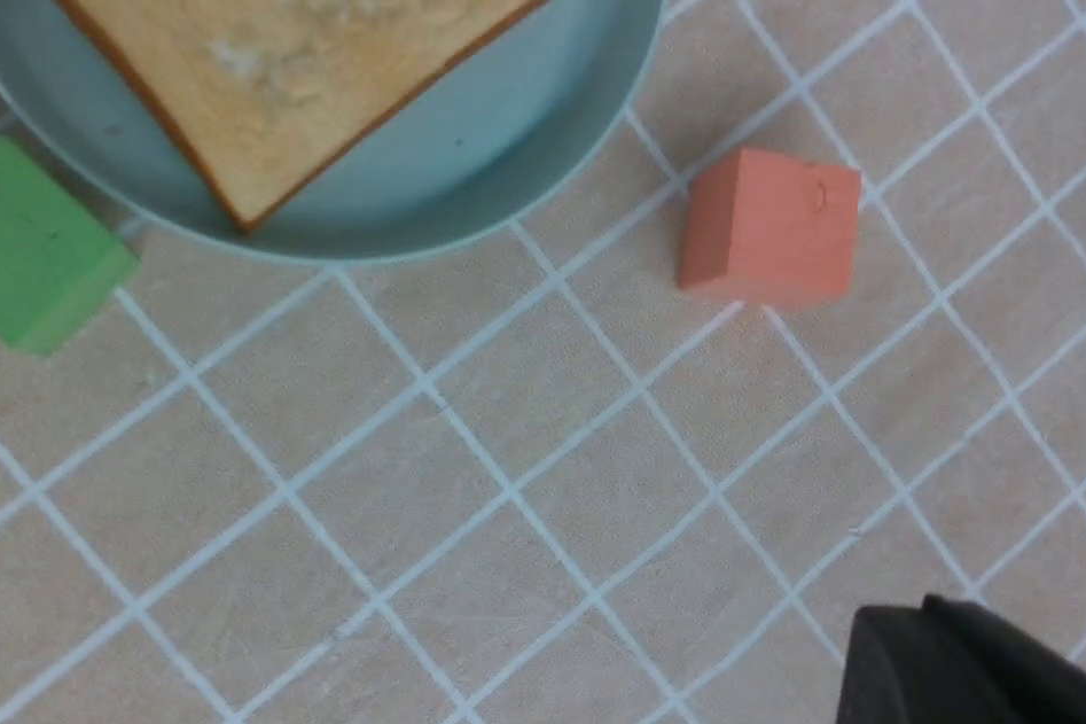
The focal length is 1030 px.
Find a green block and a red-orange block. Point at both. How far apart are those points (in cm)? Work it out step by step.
Green block: pixel (13, 244), depth: about 24.1 cm
Red-orange block: pixel (771, 225), depth: about 27.9 cm
Gap across the image: about 18.5 cm
Depth gap = 27.9 - 24.1 = 3.8 cm
Total distance = sqrt(gap across the image^2 + depth gap^2) = sqrt(18.5^2 + 3.8^2) = 18.9 cm
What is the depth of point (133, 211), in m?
0.278
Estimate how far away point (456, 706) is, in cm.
29.4
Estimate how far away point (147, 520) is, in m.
0.278
